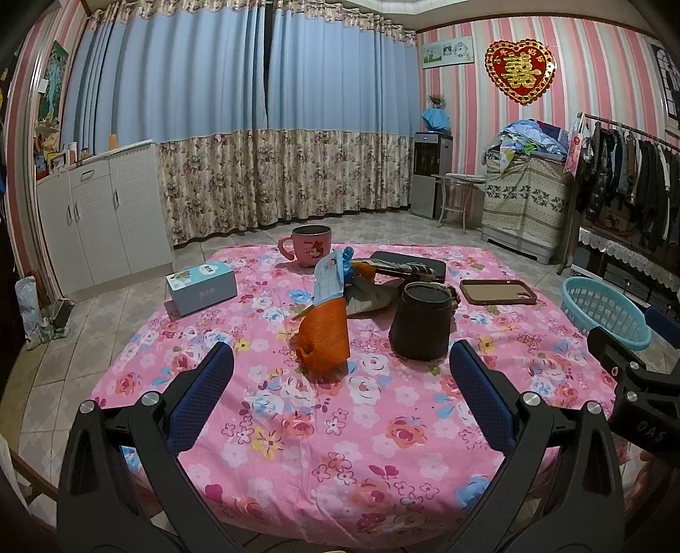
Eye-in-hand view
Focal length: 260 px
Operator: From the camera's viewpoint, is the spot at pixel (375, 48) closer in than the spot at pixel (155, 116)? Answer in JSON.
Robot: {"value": false}
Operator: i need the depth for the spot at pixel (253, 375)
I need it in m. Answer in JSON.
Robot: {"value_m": 0.26}
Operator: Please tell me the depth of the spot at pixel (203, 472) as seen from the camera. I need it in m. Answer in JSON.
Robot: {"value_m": 0.14}
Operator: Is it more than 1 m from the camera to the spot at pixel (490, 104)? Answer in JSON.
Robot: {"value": true}
